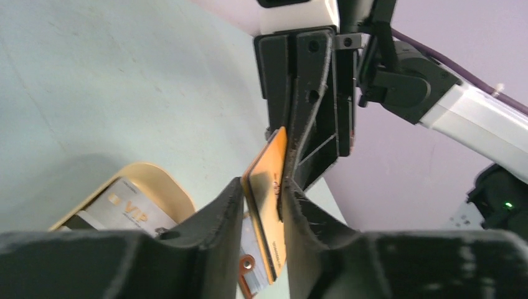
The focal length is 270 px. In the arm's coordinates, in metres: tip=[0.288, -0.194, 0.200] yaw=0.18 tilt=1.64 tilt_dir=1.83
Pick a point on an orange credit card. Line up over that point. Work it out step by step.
Orange credit card: at (263, 174)
Where the gripper would land: (262, 182)
Gap right in the image ≈ -0.004 m
Gap up in the image ≈ 0.001 m
Image right, in the arm's axes = (cos(yaw), sin(yaw)) = (cos(0.18), sin(0.18)) = (0.984, 0.179)
Image up, in the arm's axes = (-sin(yaw), cos(yaw)) = (-0.179, 0.984)
Move = gap right × image right + gap up × image up = -0.004 × (0.984, 0.179) + 0.001 × (-0.179, 0.984) = (-0.004, 0.000) m
Goal = tip + move = (0.288, -0.194) + (-0.004, 0.000) = (0.284, -0.194) m
Length of the move = √((-0.004)² + 0.000²) = 0.004 m
Lined up before moving (within 0.02 m)? 0.004 < 0.02, so yes
